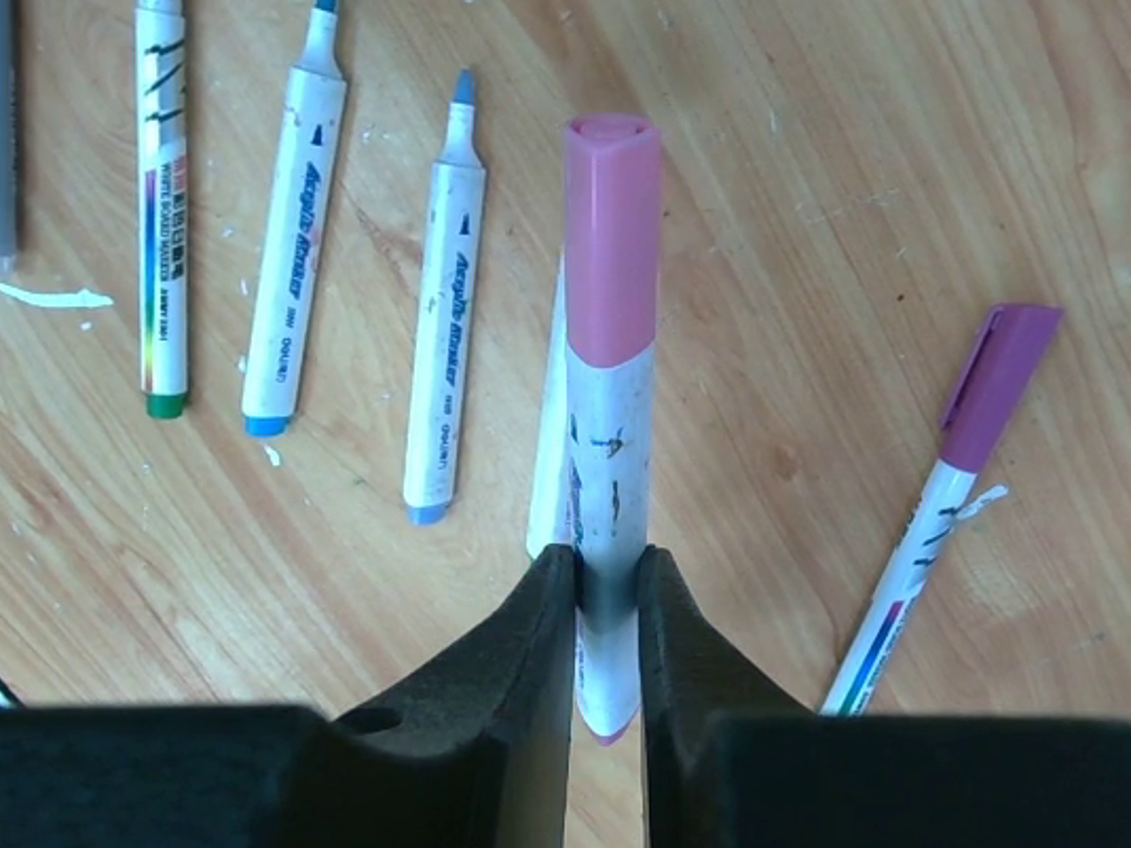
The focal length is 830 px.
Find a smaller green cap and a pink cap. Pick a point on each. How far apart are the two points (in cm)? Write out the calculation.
Smaller green cap: pixel (165, 404), depth ≈ 21.9 cm
Pink cap: pixel (612, 149), depth ≈ 9.4 cm
Offset across the image ≈ 12.6 cm
Depth offset = 21.9 - 9.4 = 12.5 cm
Total distance = sqrt(offset across the image^2 + depth offset^2) = sqrt(12.6^2 + 12.5^2) = 17.7 cm
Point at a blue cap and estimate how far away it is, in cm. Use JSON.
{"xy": [258, 426], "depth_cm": 21.5}
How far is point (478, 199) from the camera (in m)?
0.195
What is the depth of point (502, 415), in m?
0.217
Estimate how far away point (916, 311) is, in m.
0.195
